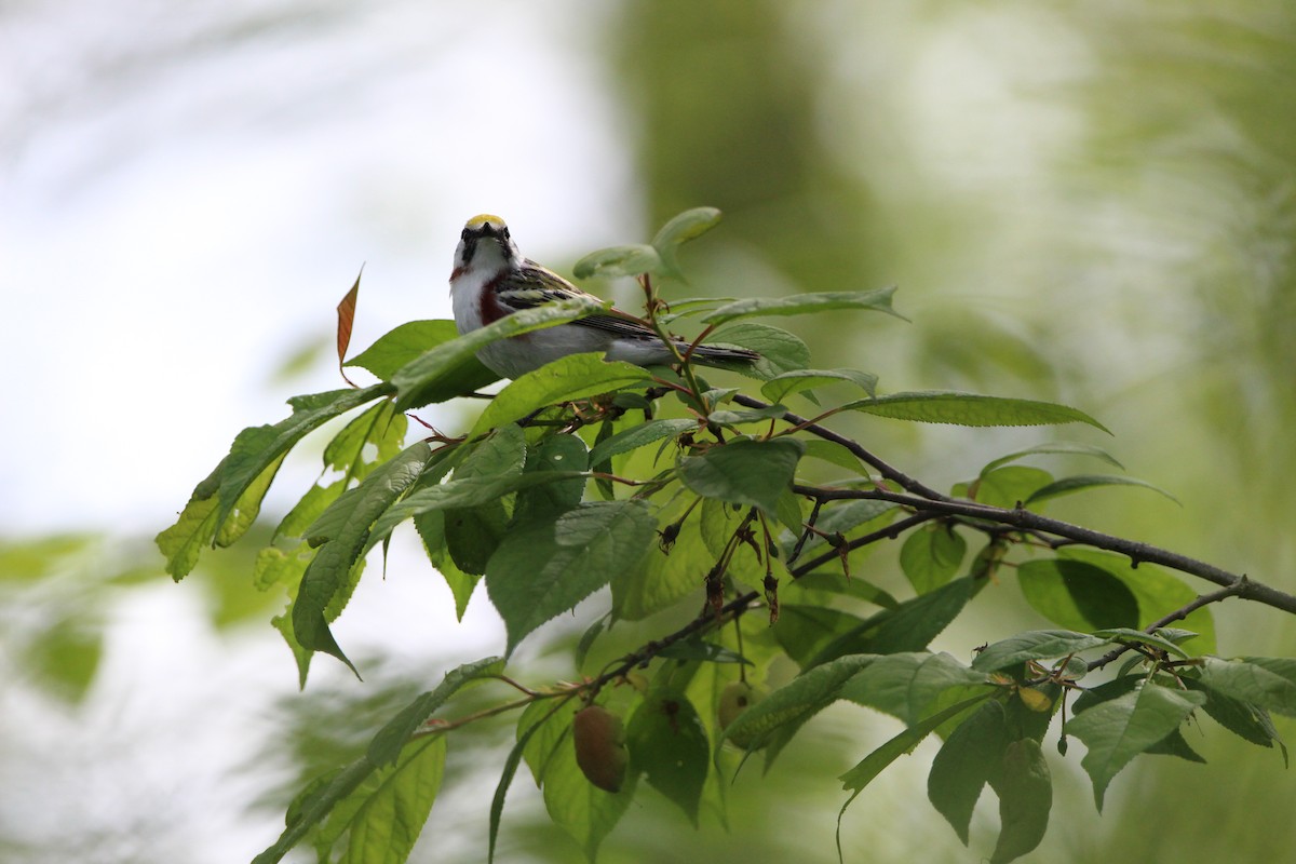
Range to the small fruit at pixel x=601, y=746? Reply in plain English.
From the lens, the small fruit at pixel x=601, y=746 is about 399 mm away.
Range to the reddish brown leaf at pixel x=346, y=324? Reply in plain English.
From the lens, the reddish brown leaf at pixel x=346, y=324 is about 437 mm away.
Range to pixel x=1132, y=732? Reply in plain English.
From the lens, pixel x=1132, y=732 is about 321 mm away.
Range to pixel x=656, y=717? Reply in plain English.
From the lens, pixel x=656, y=717 is about 428 mm away.
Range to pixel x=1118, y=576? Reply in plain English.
From the lens, pixel x=1118, y=576 is about 473 mm away.
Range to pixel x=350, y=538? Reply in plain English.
From the lens, pixel x=350, y=538 is about 370 mm away.
